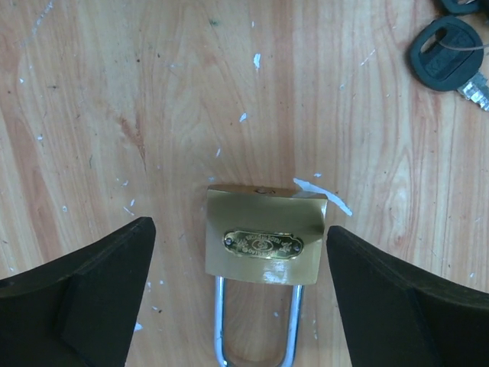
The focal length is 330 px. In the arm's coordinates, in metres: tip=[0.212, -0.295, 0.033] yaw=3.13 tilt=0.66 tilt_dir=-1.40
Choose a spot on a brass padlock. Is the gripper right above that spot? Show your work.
Brass padlock: pixel (264, 245)
Where the gripper would land: (242, 222)
Error right in the picture ~ 0.011 m
Error up in the picture ~ -0.011 m
Picture right, in the arm's axes = (cos(yaw), sin(yaw)) = (cos(3.13), sin(3.13)) = (-1.000, 0.012)
Picture up, in the arm's axes = (-sin(yaw), cos(yaw)) = (-0.012, -1.000)
Move = error right * picture right + error up * picture up = 0.011 * (-1.000, 0.012) + (-0.011) * (-0.012, -1.000) = (-0.011, 0.011) m
New position = tip + move = (0.212, -0.295) + (-0.011, 0.011) = (0.201, -0.284) m
Length of the move = sqrt((-0.011)**2 + 0.011**2) = 0.016 m
Lined up (within 0.02 m)? 0.016 < 0.02, so yes
